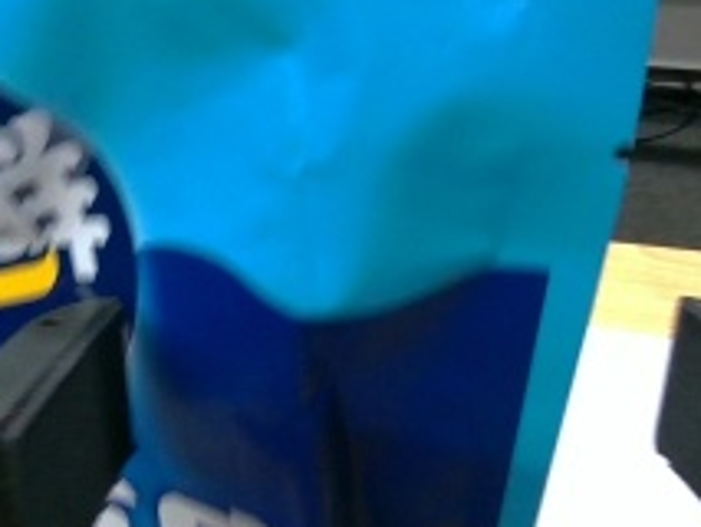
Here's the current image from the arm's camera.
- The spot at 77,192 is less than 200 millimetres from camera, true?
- Yes.
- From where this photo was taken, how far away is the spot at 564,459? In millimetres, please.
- The camera is 292 millimetres from the spot at 564,459.
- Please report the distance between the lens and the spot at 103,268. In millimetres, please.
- Depth: 98 millimetres.
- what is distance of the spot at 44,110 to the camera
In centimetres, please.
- Approximately 10.4 centimetres.
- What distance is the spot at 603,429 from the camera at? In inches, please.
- The depth is 11.9 inches.
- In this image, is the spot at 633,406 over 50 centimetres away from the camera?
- No.
